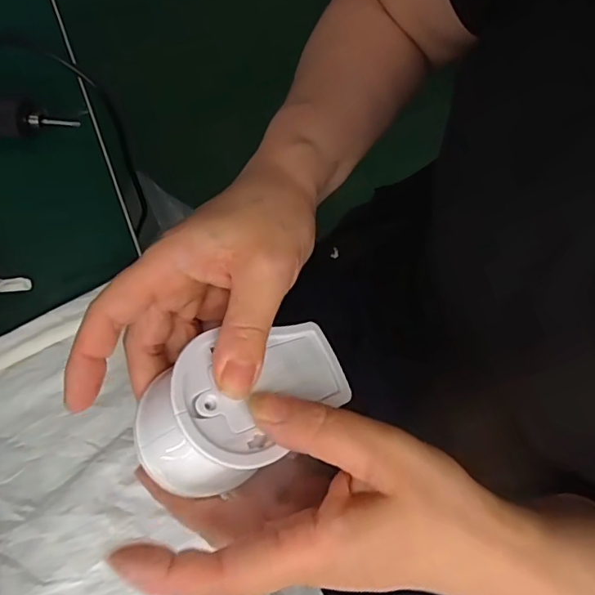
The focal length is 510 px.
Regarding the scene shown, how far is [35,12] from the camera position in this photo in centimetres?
72.5

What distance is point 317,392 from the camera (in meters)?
0.26

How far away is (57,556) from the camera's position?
0.922 ft

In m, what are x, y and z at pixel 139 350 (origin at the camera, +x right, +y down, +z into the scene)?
(-0.079, 0.025, 0.261)

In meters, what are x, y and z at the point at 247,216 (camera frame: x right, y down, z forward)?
(-0.023, -0.038, 0.234)

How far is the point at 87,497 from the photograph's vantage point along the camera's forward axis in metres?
0.29

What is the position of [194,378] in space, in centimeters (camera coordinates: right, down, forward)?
(-4.5, 3.4, 22.9)

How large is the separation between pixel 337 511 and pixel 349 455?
2.1 centimetres

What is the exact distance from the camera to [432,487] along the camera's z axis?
0.719ft

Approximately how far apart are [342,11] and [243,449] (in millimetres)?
286

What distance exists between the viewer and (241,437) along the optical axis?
228 mm

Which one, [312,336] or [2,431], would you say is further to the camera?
[2,431]

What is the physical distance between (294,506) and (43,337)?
184mm

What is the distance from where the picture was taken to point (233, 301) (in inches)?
9.16

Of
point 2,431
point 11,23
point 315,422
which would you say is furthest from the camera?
point 11,23

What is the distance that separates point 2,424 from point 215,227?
0.18m

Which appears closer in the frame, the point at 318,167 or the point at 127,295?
the point at 127,295

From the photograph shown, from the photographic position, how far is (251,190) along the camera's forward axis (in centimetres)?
24.3

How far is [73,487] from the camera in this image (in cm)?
29.3

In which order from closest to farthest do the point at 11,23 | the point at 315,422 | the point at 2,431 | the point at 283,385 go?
the point at 315,422, the point at 283,385, the point at 2,431, the point at 11,23

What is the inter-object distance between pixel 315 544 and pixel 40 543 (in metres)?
0.16

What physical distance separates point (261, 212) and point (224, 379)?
0.08 m

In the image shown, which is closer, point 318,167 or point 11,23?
point 318,167
